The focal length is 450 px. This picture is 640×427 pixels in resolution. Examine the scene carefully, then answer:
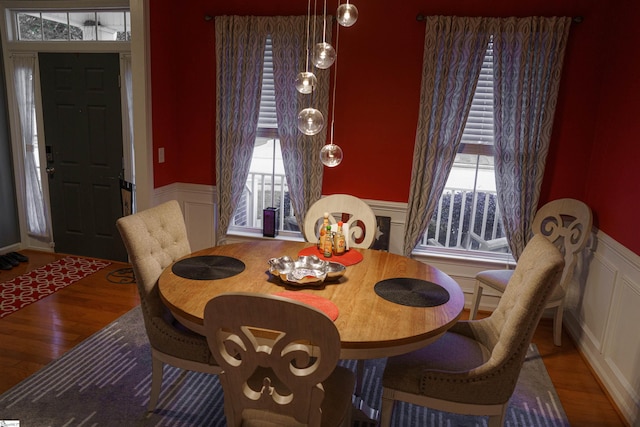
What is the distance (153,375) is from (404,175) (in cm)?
236

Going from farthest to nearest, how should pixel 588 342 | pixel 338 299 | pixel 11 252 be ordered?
pixel 11 252 > pixel 588 342 > pixel 338 299

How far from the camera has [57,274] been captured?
4.07 m

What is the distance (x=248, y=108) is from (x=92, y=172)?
5.76 ft

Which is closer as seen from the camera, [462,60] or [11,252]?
[462,60]

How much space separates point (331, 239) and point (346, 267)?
0.22 meters

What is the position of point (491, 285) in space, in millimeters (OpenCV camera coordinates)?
(1200, 504, 3162)

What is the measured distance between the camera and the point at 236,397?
5.05 feet

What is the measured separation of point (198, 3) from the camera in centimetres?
382

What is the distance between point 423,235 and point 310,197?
992 mm

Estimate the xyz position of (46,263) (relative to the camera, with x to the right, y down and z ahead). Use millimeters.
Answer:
(-2614, 478, 4320)

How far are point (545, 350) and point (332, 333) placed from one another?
2.48m

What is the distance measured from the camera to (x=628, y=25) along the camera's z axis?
114 inches

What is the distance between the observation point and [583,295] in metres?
3.29

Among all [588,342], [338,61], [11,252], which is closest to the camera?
[588,342]

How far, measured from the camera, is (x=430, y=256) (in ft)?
12.3

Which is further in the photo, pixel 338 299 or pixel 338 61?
pixel 338 61

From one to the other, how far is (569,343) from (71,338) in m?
3.48

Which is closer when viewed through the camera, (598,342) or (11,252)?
(598,342)

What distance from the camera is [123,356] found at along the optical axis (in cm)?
284

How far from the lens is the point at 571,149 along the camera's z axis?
11.1 ft

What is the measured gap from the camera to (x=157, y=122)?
3.80 meters

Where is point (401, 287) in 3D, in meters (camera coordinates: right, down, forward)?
(0.38, 0.35, 2.13)
